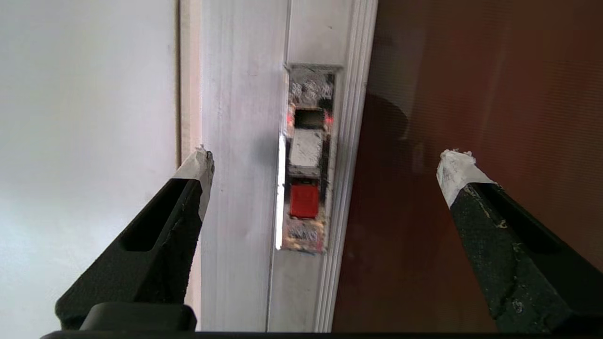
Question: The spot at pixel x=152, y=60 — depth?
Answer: roughly 0.350 meters

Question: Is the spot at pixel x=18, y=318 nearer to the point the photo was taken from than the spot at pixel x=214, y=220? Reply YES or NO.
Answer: NO

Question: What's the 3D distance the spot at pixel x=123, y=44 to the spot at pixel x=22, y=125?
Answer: roughly 0.172 meters

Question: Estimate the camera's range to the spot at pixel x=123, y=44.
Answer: roughly 0.347 meters

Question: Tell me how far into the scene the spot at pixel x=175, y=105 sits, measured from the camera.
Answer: roughly 0.363 meters

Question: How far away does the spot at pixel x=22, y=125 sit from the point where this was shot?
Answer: roughly 0.377 meters

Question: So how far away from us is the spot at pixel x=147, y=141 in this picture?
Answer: roughly 0.372 meters

